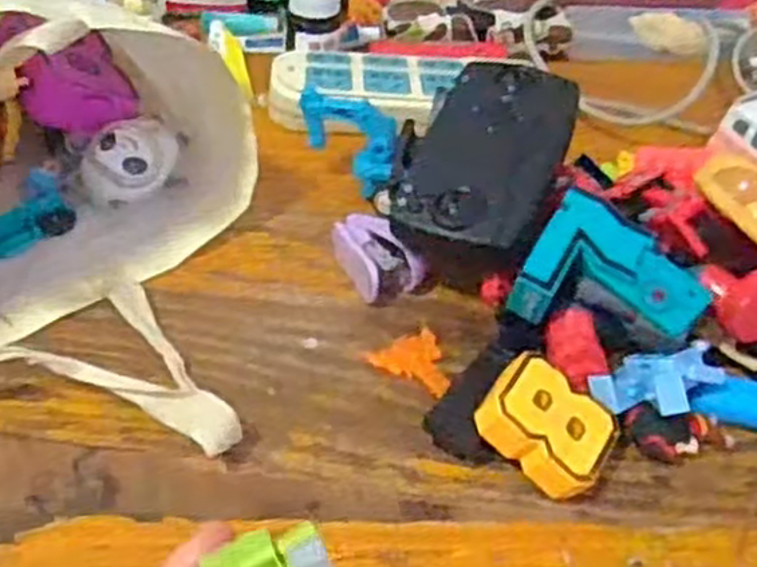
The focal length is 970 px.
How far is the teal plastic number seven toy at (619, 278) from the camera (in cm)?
52.0
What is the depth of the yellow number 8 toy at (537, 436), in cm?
47.7
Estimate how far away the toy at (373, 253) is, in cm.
59.0
